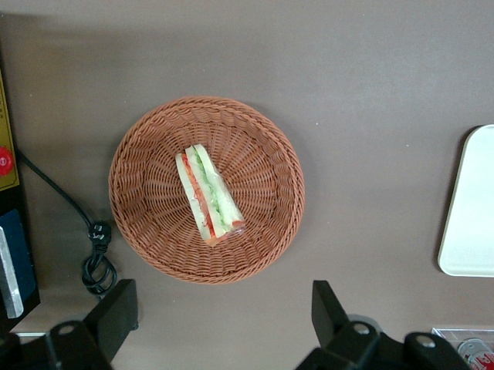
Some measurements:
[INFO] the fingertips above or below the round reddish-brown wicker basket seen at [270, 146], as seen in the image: below
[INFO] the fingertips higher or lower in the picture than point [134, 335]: higher
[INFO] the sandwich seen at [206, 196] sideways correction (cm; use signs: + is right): -4.5
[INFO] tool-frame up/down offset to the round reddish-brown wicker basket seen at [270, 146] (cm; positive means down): -6.8
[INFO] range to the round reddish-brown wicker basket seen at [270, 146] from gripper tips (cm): 30.8
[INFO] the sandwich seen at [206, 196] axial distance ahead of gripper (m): 0.250
